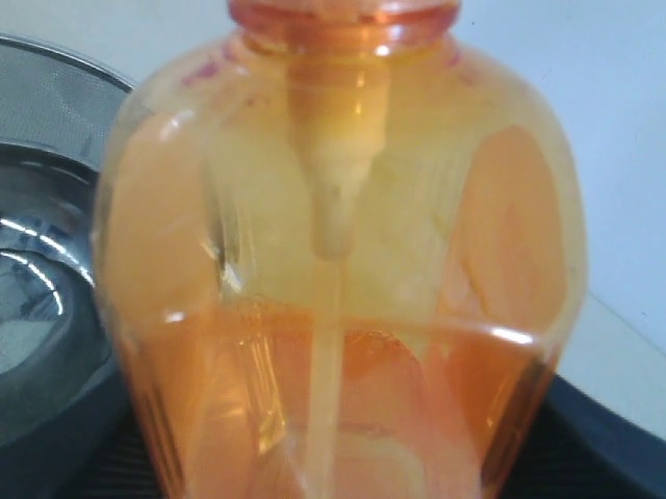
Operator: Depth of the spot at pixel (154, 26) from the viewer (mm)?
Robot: 409 mm.
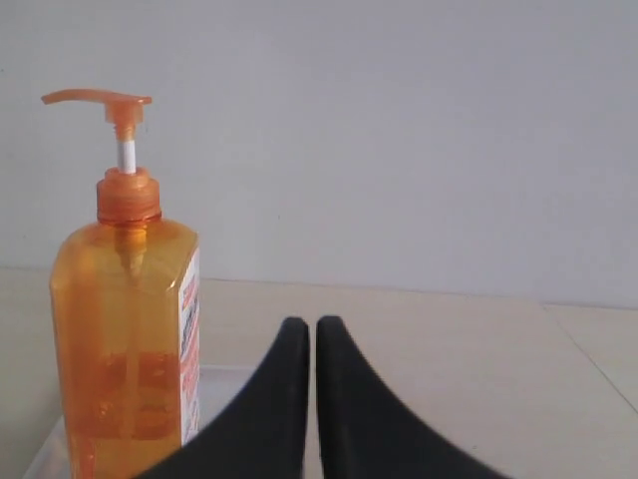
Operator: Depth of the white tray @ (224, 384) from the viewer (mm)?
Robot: 484 mm.
